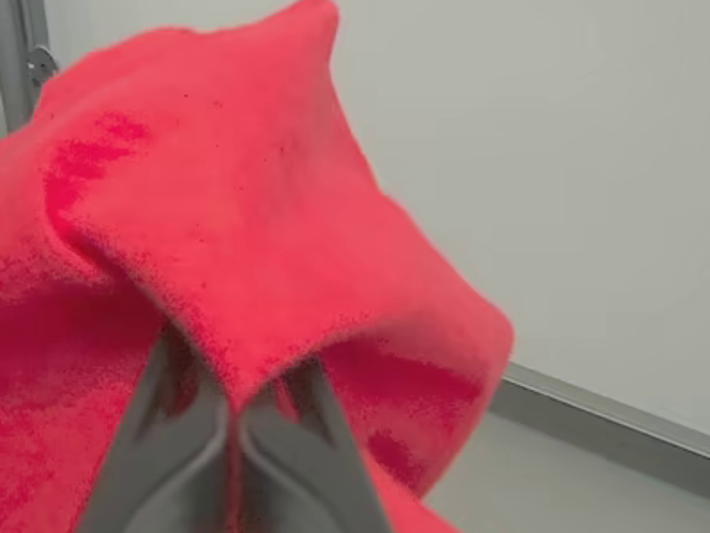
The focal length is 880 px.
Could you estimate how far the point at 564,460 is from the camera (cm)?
The point at 564,460 appears at a camera distance of 76.0 centimetres.

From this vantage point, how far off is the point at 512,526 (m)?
The distance from the camera to the point at 512,526 is 0.699 metres.

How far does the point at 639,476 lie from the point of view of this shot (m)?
From the viewpoint of this photo, the point at 639,476 is 0.752 metres away.

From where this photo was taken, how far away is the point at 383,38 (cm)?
The distance from the camera to the point at 383,38 is 61.4 centimetres.

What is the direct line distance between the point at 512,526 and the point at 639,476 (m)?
The real-world distance between the point at 512,526 and the point at 639,476 is approximately 0.123 metres.

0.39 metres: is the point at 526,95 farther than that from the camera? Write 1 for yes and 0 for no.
1

